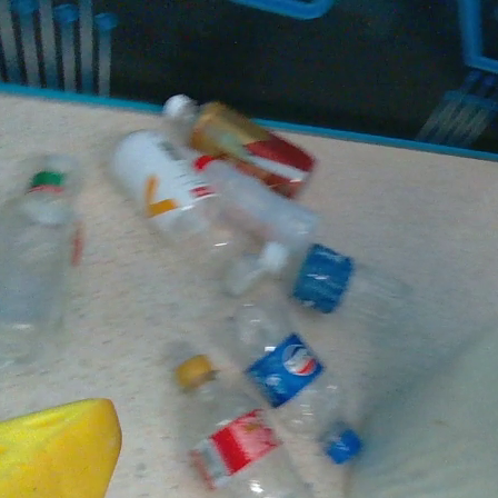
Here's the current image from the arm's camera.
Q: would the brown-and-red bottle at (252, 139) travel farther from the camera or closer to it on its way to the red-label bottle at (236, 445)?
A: closer
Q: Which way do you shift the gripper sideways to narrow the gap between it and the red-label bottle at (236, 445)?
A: left
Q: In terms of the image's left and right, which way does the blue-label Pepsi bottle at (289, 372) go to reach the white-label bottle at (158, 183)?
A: left
